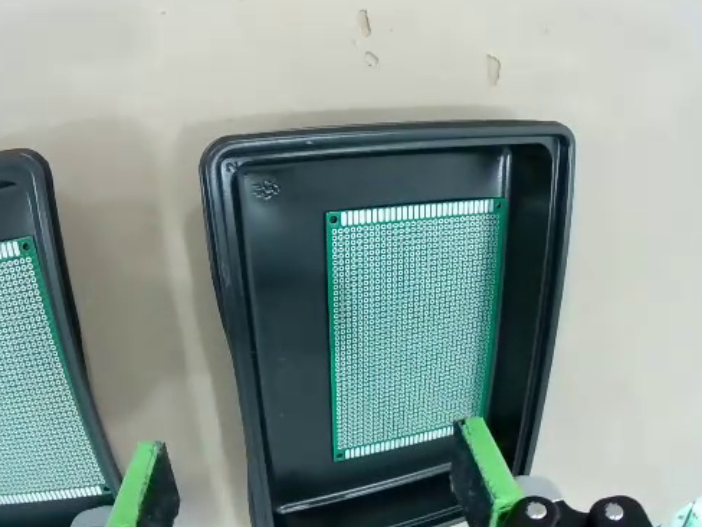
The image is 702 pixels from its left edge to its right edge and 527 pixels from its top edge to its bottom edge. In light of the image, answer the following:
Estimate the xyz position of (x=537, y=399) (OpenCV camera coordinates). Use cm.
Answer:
(8.7, 6.2, 22.6)

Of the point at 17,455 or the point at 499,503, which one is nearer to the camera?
the point at 499,503

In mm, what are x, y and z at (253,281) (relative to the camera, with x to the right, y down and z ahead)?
(-36, 7, 189)

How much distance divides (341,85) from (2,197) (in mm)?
128

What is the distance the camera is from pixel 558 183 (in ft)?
0.631

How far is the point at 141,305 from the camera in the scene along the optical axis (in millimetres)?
182

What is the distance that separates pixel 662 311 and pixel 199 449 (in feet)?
0.919

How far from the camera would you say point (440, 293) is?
22.0 cm

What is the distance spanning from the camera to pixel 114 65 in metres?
0.153

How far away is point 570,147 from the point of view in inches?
7.33

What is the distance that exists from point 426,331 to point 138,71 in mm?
155

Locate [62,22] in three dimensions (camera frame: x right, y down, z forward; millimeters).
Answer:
(-95, -82, 142)

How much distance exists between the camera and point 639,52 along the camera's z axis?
22.4cm

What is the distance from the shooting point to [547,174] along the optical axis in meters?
0.193

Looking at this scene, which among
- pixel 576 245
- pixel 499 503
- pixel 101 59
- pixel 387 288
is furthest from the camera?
pixel 576 245

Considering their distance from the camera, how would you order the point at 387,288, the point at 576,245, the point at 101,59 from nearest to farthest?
1. the point at 101,59
2. the point at 387,288
3. the point at 576,245

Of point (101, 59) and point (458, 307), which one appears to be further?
point (458, 307)

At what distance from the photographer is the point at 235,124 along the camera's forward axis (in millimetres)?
174

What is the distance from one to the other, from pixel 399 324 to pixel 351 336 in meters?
0.021

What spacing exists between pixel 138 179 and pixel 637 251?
0.833 ft

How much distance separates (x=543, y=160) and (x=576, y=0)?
0.280ft

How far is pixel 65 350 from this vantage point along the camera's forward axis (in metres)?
0.148

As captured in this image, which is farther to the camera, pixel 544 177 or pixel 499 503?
pixel 544 177
